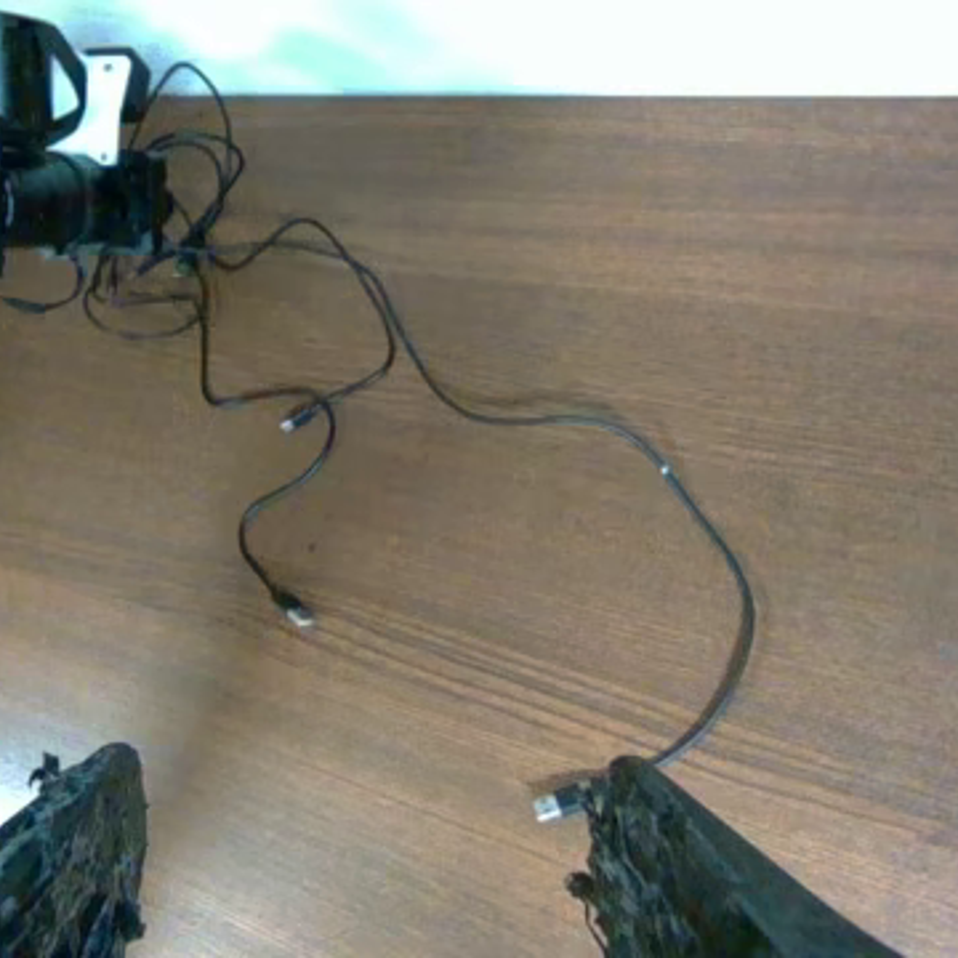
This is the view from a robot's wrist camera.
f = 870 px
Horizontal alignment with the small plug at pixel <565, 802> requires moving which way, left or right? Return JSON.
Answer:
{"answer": "right"}
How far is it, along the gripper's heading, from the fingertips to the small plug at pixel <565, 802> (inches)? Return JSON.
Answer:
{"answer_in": 11.4}
